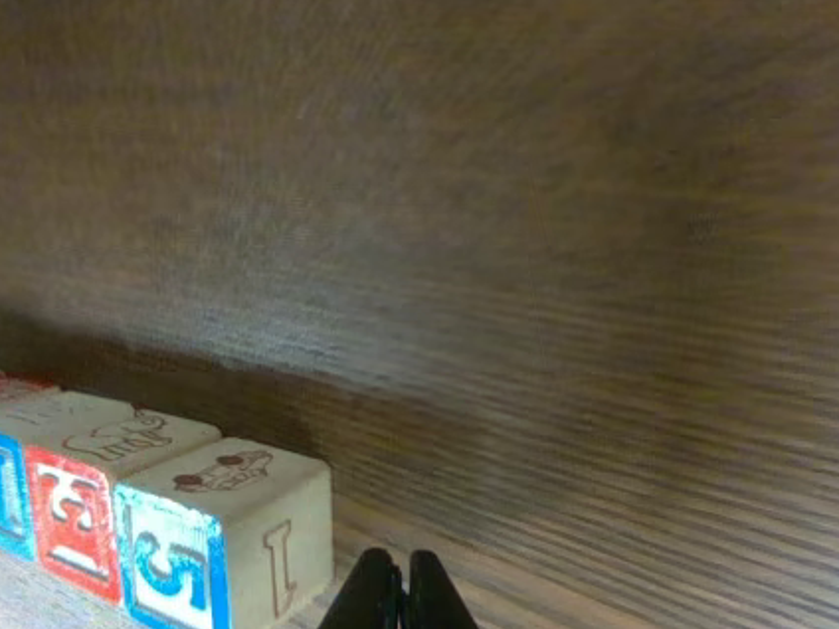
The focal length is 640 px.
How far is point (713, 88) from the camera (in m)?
0.09
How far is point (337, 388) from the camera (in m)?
0.13
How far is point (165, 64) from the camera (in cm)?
13.9
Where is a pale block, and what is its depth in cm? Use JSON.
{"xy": [224, 513], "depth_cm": 10.8}
